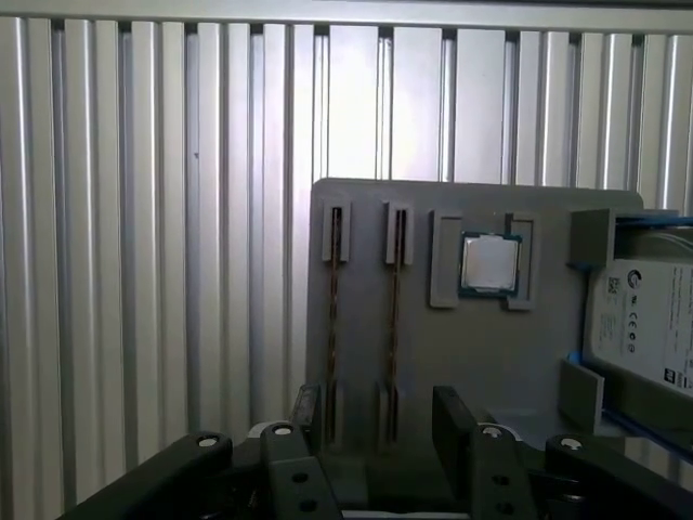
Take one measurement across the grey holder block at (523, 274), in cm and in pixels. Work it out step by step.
Real size ~ 5.7 cm
Edges: (523, 212), (523, 310)
Size in pixels = 310 - 212 = 98 px
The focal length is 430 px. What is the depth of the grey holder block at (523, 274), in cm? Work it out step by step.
Distance = focal length * real size / size in pixels = 430 * 5.7 / 98 = 25.0 cm
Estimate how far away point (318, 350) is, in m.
0.262
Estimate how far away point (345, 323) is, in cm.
26.1
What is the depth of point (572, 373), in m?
0.254
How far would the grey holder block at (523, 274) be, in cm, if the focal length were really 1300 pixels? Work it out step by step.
Distance = focal length * real size / size in pixels = 1300 * 5.7 / 98 = 75.6 cm
